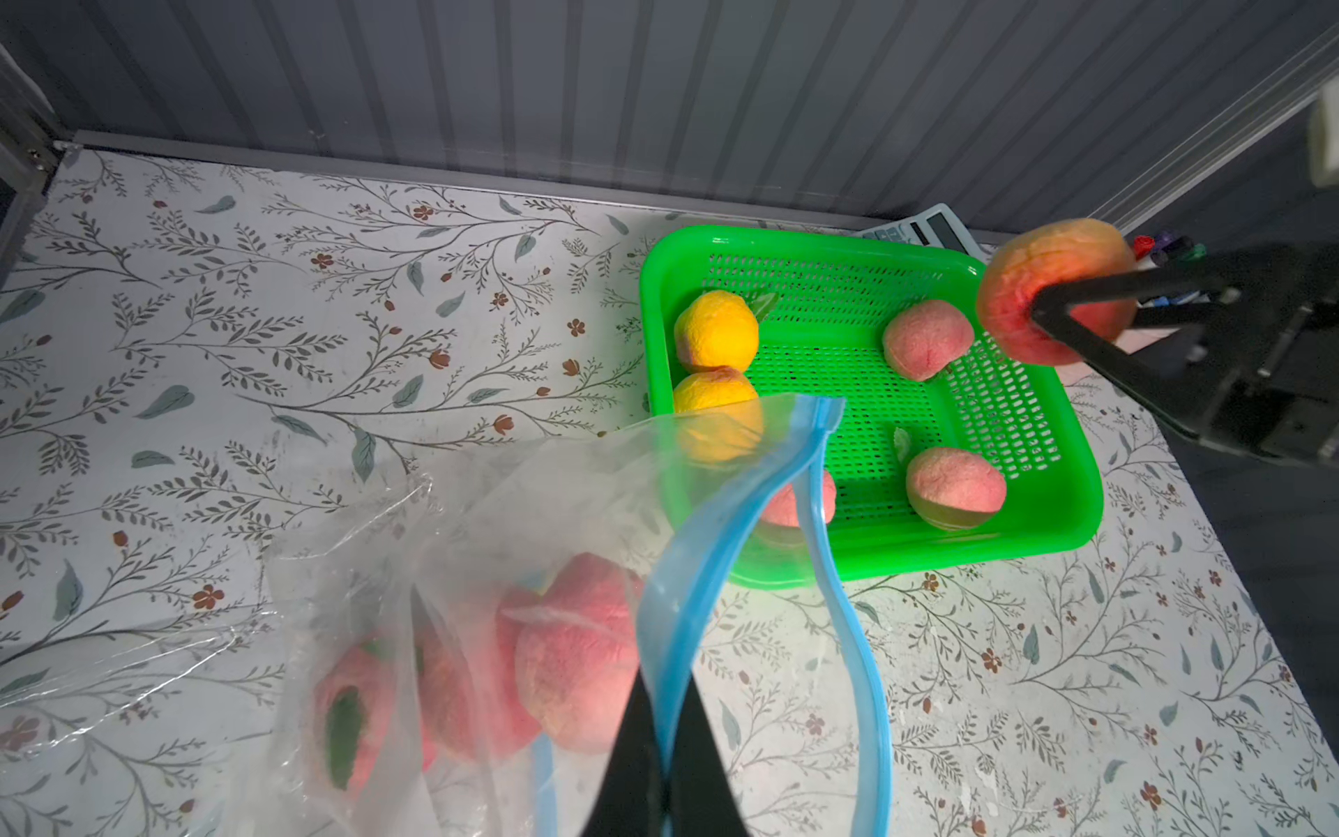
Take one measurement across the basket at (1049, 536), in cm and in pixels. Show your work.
True size ≈ 26.6 cm
Opposite edges: (857, 237), (886, 575)
Apparent size = √((886 - 857)² + (575 - 237)²) = 339 px
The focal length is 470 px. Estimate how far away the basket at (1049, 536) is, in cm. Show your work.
Depth = focal length × true size / apparent size = 470 × 26.6 / 339 = 36.9 cm
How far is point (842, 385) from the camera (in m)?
0.471
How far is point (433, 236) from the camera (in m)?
0.425
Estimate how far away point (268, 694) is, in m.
0.281
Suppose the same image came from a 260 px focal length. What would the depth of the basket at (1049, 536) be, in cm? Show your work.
Depth = focal length × true size / apparent size = 260 × 26.6 / 339 = 20.4 cm
